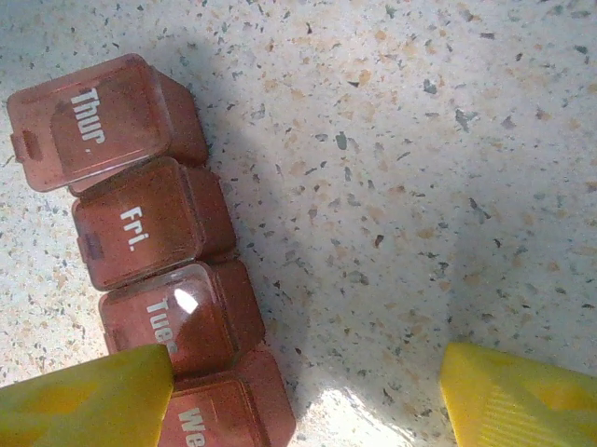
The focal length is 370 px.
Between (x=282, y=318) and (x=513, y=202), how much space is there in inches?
2.76

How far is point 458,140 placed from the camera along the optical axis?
93mm

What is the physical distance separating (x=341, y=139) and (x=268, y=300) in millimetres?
52

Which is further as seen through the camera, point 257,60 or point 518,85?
point 257,60

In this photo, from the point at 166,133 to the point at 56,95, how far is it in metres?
0.032

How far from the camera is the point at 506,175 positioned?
3.54 inches

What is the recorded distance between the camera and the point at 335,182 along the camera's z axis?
0.339ft

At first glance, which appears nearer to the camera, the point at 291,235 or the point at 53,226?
the point at 291,235

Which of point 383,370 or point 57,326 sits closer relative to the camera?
point 383,370

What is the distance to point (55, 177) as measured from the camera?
9.6 centimetres

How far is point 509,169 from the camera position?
0.090 metres

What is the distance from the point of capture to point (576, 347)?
86 millimetres

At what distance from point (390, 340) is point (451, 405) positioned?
0.068 ft

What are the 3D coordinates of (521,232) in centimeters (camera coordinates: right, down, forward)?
(5.5, 0.1, 8.9)

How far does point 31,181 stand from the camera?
0.316ft

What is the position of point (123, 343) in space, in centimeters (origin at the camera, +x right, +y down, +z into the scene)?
(-4.9, 3.2, 10.0)

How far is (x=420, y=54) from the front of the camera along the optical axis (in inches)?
3.76

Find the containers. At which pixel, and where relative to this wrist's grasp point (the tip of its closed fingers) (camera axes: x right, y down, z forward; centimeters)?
[140, 223], offset (-4.4, -3.5, 0.4)
